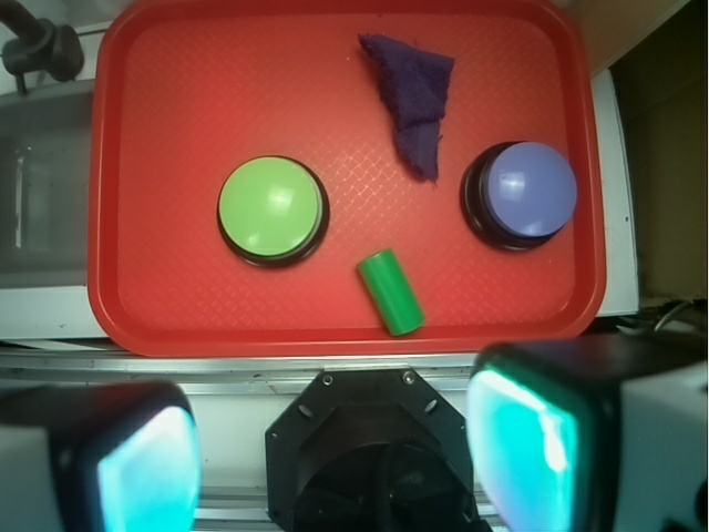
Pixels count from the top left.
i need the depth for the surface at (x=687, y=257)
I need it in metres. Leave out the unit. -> 0.271
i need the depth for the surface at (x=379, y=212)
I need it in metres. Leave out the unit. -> 0.296
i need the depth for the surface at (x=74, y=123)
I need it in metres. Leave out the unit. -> 0.300
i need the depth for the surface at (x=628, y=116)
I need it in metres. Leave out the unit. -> 0.300
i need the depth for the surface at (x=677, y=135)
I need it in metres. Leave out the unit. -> 0.266
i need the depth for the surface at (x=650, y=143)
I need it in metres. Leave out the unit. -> 0.287
